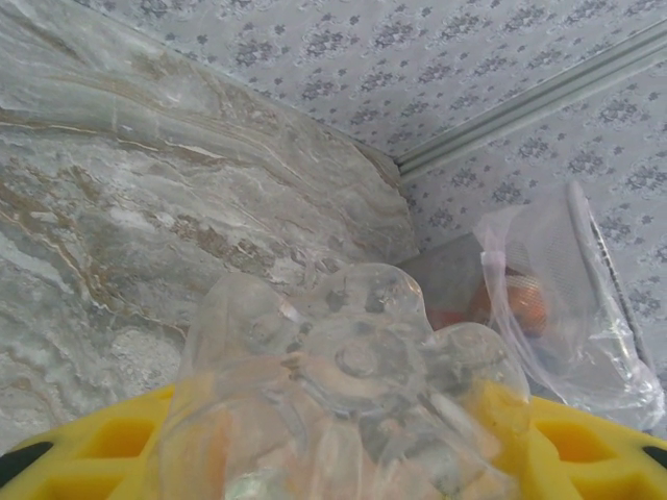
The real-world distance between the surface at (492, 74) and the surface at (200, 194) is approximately 19.0 inches.
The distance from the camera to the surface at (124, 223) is 13.1 inches.
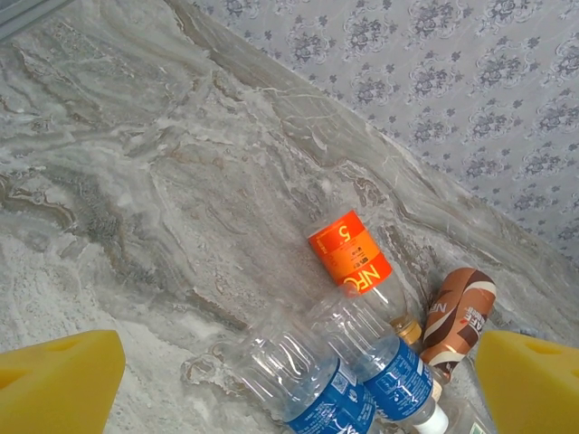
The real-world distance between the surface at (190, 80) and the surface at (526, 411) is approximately 17.8 inches.
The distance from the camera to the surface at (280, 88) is 19.8 inches.
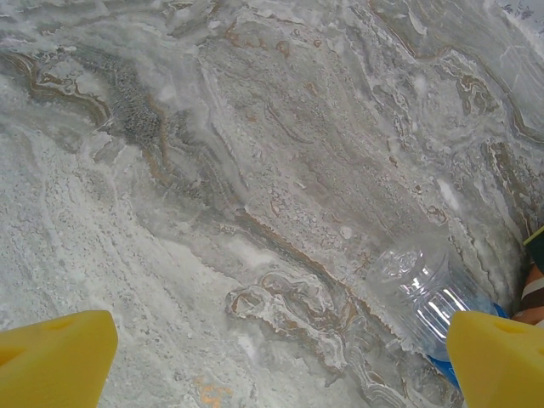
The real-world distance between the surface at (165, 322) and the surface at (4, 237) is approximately 4.5 inches.
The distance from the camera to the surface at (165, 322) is 8.8 inches.
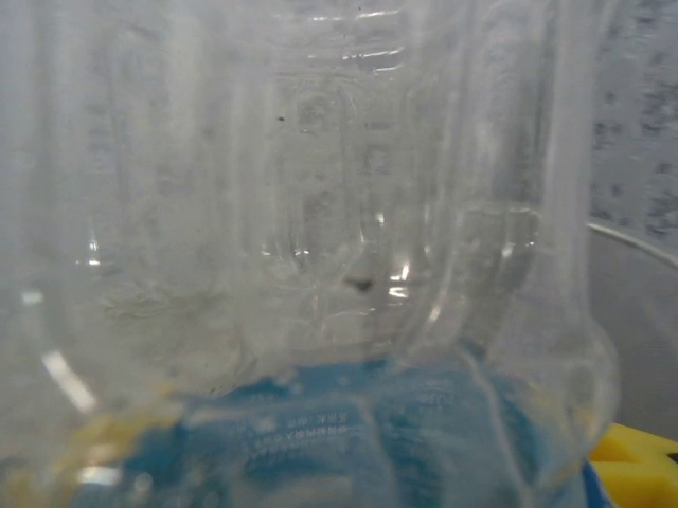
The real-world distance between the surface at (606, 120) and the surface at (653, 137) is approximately 2.3 inches.
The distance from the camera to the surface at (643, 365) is 10.5 inches.
